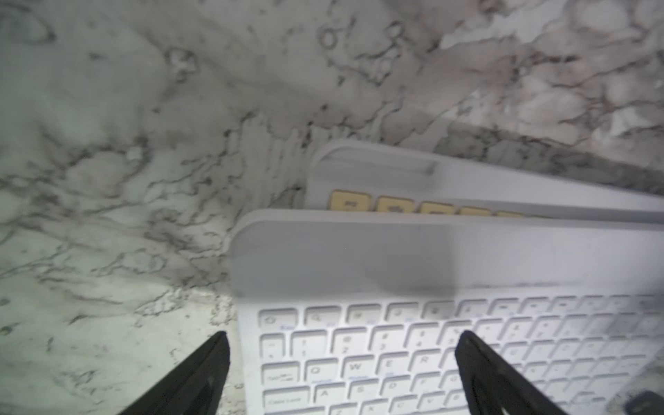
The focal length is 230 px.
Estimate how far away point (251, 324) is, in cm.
8.5
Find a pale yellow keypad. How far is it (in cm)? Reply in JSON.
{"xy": [393, 205], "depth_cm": 8.4}
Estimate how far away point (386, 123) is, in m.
0.087
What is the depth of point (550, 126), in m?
0.097
